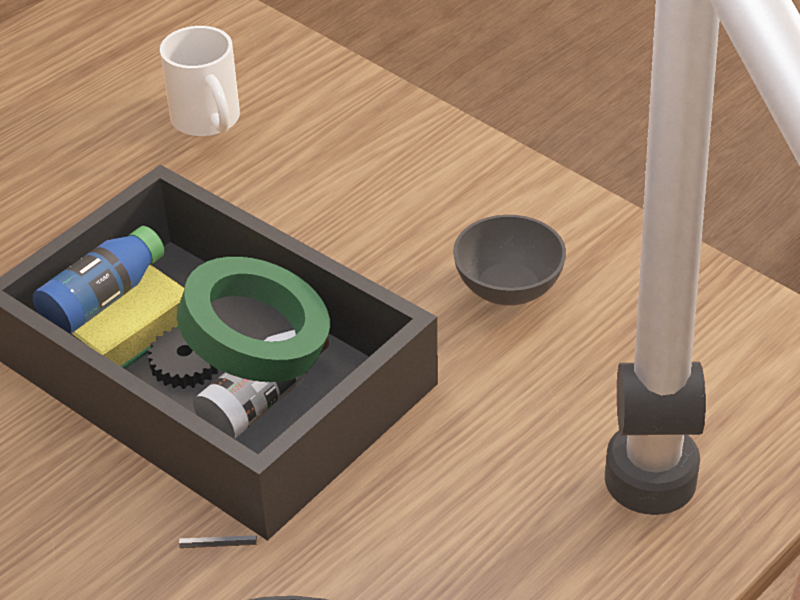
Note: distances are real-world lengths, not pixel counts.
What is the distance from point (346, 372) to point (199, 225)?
188 millimetres

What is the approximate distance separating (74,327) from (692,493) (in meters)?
0.49

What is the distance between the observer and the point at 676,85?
1053mm

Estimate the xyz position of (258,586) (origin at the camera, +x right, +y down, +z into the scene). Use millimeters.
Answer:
(-101, 204, 1203)

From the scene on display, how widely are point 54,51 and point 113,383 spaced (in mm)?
546

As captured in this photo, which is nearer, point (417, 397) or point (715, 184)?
point (417, 397)

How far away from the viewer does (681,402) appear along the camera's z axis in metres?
1.18

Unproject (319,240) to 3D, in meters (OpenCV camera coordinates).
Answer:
(-0.070, -0.052, 1.469)

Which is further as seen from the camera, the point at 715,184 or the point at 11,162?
the point at 715,184

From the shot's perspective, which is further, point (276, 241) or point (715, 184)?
point (715, 184)

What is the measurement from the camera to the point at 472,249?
1.43 m

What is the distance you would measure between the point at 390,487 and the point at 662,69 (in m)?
0.39

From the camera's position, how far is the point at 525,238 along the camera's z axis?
143.2 cm

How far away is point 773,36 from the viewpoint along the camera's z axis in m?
0.94

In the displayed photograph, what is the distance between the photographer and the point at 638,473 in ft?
4.02

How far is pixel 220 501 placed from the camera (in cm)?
124.7

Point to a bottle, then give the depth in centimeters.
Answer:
[97,279], 133.0 centimeters

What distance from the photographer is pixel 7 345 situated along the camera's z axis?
4.407 feet
